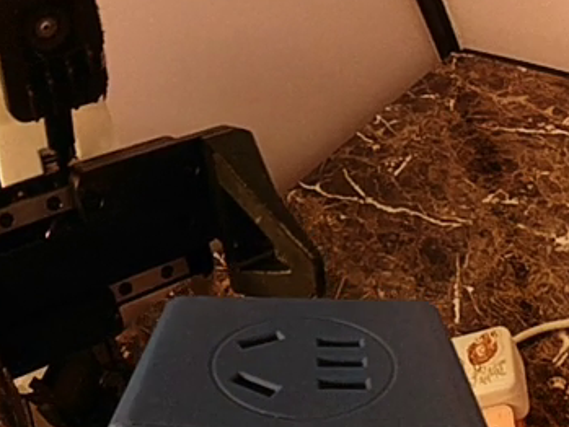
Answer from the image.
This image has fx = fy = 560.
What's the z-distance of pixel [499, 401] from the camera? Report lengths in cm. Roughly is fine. 37 cm
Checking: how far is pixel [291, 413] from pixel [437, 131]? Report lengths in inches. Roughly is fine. 28 in
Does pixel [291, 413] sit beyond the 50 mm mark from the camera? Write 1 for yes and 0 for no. 1
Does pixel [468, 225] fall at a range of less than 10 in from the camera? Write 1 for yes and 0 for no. 0
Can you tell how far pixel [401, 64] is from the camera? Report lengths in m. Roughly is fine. 0.89 m
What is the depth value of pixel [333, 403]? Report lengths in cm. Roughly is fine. 8 cm
